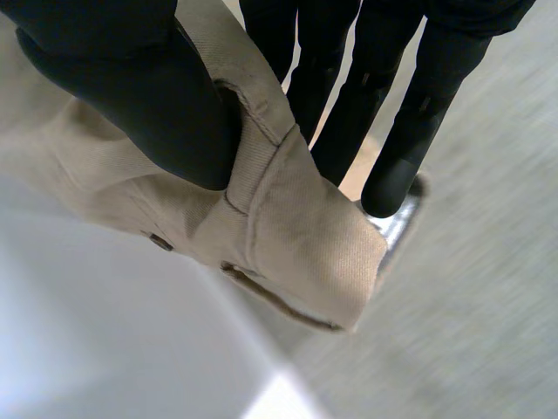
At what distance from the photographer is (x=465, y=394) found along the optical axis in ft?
1.645

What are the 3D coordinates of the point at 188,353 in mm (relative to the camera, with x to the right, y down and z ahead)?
(-112, 188, 440)

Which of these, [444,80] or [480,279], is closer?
[444,80]

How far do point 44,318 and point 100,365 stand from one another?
0.068 meters

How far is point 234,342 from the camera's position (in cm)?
55.4

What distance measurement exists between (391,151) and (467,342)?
0.511 m

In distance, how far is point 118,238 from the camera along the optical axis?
51.0cm

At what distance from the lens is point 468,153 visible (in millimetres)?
550

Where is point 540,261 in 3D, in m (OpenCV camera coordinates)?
(0.387, 0.080, 0.498)

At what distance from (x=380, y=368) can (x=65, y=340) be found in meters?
0.446

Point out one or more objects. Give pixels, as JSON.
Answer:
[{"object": "garment", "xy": [296, 235]}]

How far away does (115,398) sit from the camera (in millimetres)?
310

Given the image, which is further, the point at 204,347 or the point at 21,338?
the point at 204,347

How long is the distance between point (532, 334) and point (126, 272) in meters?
0.578

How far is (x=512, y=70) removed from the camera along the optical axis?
549mm

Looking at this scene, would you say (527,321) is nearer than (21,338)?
No

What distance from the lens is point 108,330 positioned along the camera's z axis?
362 millimetres

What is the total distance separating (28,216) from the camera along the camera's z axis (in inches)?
15.35
